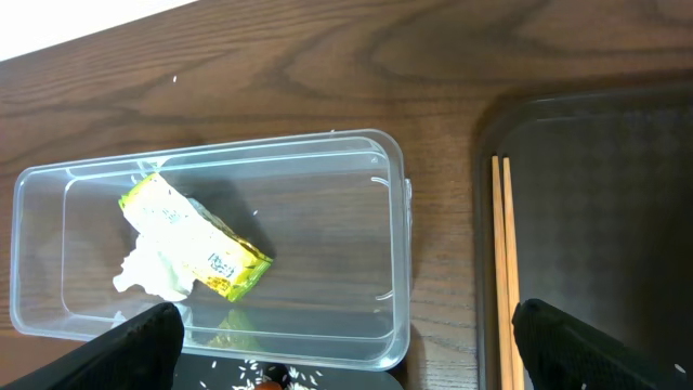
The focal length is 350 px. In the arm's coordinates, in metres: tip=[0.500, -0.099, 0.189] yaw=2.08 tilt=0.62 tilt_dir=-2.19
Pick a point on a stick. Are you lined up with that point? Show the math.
Stick: at (511, 243)
Spot straight below the gripper: (398, 276)
Error right in the image: about 0.068 m
Error up in the image: about 0.016 m
Image right, in the arm's axes = (cos(yaw), sin(yaw)) = (cos(2.08), sin(2.08)) = (-0.487, 0.873)
Image up, in the arm's axes = (-sin(yaw), cos(yaw)) = (-0.873, -0.487)
Move = error right * image right + error up * image up = 0.068 * (-0.487, 0.873) + 0.016 * (-0.873, -0.487) = (-0.047, 0.052) m
New position = tip + move = (0.500, -0.099) + (-0.047, 0.052) = (0.453, -0.047) m
Distance to move = sqrt((-0.047)^2 + 0.052^2) = 0.070 m
Lined up (within 0.02 m)? 0.070 >= 0.02, so no
